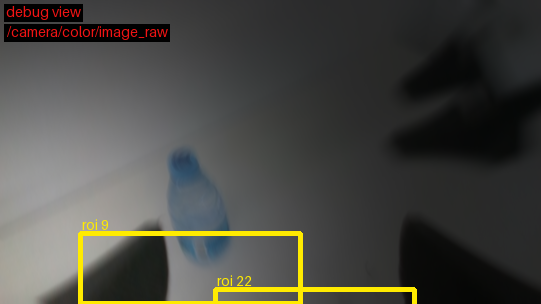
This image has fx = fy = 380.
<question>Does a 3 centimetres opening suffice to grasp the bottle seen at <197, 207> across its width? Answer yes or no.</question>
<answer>no</answer>
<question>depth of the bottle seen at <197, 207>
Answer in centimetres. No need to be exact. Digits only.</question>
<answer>42</answer>
